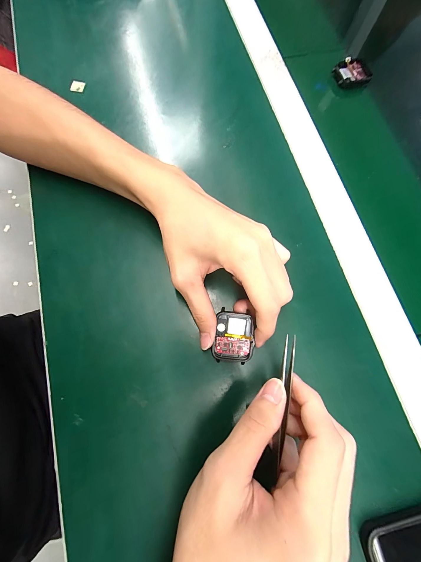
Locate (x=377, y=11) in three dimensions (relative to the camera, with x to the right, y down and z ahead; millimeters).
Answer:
(404, -650, 564)

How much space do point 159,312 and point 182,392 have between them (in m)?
0.076

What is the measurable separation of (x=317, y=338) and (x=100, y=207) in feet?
0.838

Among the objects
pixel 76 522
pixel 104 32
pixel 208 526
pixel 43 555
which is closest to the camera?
pixel 208 526

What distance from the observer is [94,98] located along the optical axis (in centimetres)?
29.3

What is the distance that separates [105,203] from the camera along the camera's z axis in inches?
9.76

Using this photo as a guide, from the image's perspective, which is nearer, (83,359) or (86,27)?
(83,359)

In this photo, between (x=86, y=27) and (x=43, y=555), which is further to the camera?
(x=43, y=555)

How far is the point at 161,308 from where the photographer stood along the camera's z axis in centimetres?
23.0

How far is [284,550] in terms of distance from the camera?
113 mm

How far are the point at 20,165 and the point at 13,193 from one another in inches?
7.11

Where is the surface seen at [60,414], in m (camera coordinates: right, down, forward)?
(-0.130, 0.115, 0.202)

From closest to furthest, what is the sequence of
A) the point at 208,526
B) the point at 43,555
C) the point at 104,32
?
the point at 208,526 → the point at 104,32 → the point at 43,555

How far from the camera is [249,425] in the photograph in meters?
0.150

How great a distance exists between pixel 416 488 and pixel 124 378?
10.36 inches

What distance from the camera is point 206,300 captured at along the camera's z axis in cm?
20.0

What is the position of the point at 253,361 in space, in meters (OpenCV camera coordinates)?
(0.040, 0.075, 0.217)

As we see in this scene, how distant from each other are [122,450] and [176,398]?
5.8 centimetres

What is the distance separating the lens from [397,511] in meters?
0.187

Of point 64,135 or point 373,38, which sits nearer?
point 64,135

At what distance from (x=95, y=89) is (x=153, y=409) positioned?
14.82 inches

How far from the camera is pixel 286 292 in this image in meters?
0.193

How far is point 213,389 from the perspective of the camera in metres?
0.208
